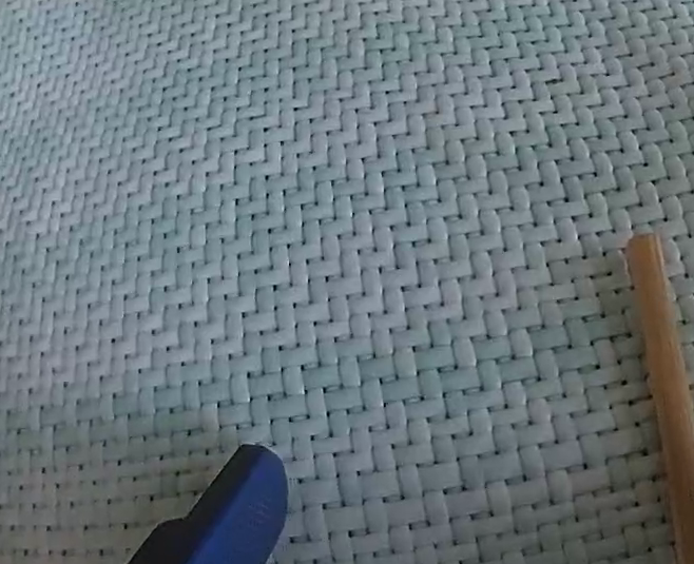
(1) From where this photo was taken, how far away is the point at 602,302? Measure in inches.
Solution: 4.9 in from the camera.
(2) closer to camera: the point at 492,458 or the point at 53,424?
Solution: It's the point at 492,458.
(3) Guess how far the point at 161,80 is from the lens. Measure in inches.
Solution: Estimated at 7.0 in.
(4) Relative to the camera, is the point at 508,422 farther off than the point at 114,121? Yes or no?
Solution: no
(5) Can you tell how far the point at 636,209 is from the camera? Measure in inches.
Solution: The camera is 5.1 in from the point at 636,209.
